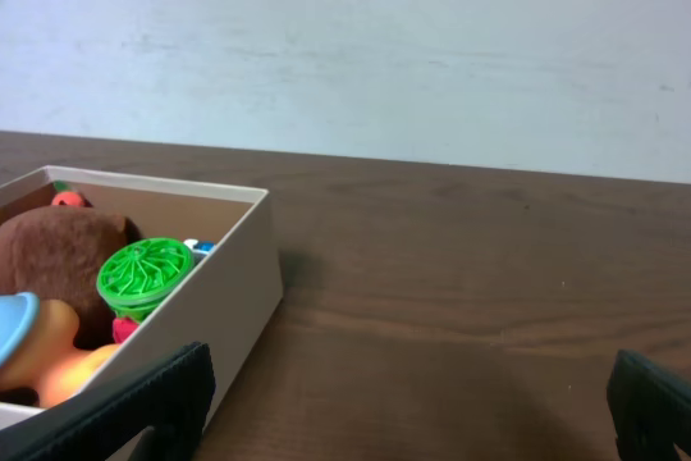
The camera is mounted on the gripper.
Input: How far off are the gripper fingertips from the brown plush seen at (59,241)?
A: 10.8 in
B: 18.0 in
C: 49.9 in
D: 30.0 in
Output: A
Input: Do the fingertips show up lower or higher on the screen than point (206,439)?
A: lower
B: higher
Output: B
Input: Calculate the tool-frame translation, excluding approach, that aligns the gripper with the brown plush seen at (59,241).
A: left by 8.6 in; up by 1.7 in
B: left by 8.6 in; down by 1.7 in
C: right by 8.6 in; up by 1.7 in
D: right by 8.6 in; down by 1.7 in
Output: B
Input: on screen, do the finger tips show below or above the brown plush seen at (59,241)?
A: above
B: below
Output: B
